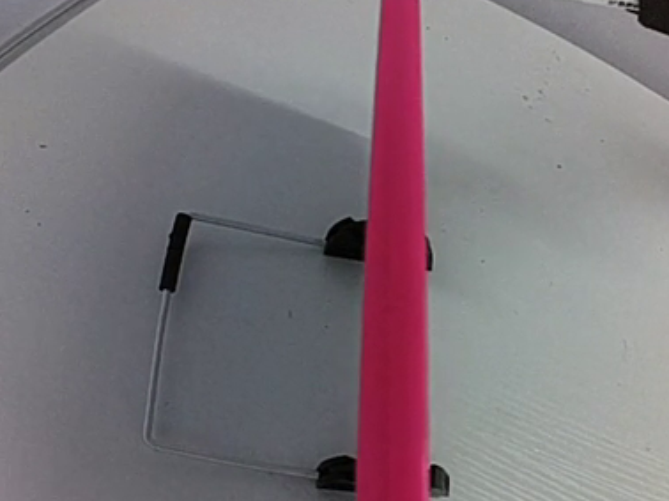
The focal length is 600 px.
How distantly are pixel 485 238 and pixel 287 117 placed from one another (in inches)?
7.23

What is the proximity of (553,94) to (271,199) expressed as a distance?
0.326 metres

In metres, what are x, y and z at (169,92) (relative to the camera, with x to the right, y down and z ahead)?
(-0.137, -0.128, 0.472)

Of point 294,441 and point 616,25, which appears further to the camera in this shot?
point 616,25

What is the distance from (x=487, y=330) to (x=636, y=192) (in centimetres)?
23.9

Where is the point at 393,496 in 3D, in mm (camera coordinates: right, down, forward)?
(5, 24, 54)

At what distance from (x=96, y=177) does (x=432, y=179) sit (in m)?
0.255

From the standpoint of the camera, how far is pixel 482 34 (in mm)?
607

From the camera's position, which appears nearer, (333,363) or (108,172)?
(333,363)

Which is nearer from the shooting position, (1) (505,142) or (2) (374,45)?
(1) (505,142)

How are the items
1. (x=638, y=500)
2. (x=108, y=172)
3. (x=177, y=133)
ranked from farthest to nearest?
(x=177, y=133) → (x=108, y=172) → (x=638, y=500)

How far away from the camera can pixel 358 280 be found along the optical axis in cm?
40.2

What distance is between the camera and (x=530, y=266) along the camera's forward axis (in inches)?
17.19

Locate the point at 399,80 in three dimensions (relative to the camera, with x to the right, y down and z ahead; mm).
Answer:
(8, -23, 79)

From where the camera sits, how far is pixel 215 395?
0.339 meters

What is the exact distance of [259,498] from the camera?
1.019 ft

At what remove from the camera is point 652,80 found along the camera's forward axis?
0.652 m

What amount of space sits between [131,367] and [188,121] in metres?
0.206

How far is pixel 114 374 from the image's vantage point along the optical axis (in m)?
0.335

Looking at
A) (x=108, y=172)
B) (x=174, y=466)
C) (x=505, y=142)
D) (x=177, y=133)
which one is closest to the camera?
(x=174, y=466)

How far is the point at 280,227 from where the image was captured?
415 mm

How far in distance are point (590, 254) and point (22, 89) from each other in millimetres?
489

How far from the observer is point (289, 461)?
1.069 ft
